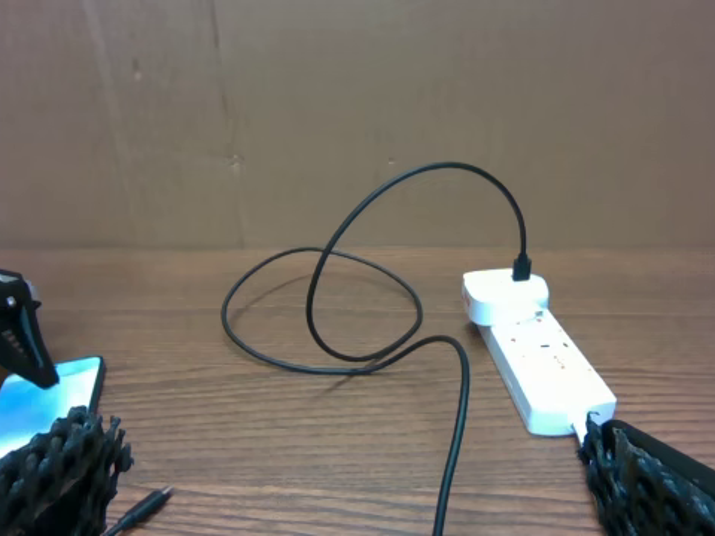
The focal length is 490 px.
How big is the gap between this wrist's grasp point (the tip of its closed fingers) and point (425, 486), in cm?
23.3

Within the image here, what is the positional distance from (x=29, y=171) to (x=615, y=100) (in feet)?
2.367

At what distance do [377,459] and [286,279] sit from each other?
28.0 cm

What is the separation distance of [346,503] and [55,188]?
1.856 ft

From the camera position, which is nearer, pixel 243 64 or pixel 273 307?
pixel 273 307

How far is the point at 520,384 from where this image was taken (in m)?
0.350

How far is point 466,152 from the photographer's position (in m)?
0.576

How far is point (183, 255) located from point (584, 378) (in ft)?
1.602

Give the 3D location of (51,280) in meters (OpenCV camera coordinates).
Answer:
(-0.362, 0.015, 0.570)

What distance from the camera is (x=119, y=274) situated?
577 millimetres

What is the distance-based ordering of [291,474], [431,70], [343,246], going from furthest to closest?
1. [343,246]
2. [431,70]
3. [291,474]

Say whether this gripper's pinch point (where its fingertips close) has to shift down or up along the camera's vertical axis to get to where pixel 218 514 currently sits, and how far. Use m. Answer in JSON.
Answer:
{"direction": "down", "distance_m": 0.112}

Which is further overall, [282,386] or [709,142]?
[709,142]

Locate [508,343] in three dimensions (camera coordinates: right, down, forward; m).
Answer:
(0.123, 0.061, 0.391)

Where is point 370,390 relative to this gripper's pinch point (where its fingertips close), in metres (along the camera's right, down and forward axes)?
(0.010, 0.062, 0.286)

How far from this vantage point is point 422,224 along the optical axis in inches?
24.35

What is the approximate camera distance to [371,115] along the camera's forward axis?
562 millimetres

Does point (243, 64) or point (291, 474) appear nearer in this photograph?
point (291, 474)

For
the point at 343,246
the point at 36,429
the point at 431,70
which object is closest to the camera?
the point at 36,429

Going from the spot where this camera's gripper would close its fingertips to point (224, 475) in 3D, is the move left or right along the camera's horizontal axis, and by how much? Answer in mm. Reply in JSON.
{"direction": "left", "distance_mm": 86}

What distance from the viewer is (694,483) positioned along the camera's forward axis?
0.226 feet

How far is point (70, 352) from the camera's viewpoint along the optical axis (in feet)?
1.435

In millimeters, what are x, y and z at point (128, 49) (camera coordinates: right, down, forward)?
(-259, -247, 544)

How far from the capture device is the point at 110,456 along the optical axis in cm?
9.2

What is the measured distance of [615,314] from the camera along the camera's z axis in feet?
1.540

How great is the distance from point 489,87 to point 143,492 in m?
0.506

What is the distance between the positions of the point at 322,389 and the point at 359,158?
30.6cm
